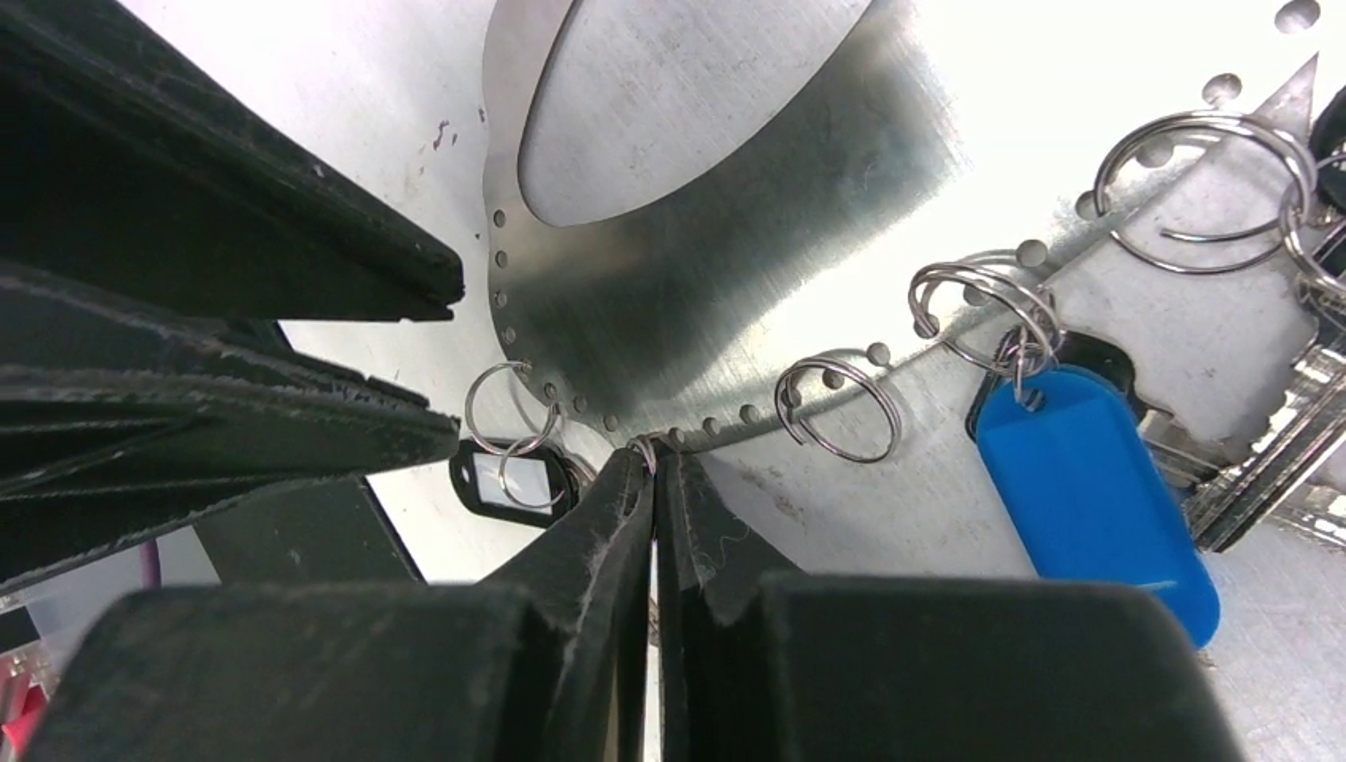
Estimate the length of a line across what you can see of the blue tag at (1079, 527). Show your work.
Real size ≈ 2.2 cm
Endpoints: (1028, 553), (1166, 484)
Size in the image = √((1166 - 1028)² + (553 - 484)²) = 154 px
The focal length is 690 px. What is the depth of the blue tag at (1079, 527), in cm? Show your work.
Depth = focal length × real size / size in the image = 690 × 2.2 / 154 = 9.9 cm
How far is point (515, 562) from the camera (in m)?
0.086
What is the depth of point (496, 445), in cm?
18.7
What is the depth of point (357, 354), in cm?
21.5
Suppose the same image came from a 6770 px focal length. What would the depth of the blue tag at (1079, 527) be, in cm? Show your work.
Depth = focal length × real size / size in the image = 6770 × 2.2 / 154 = 96.7 cm
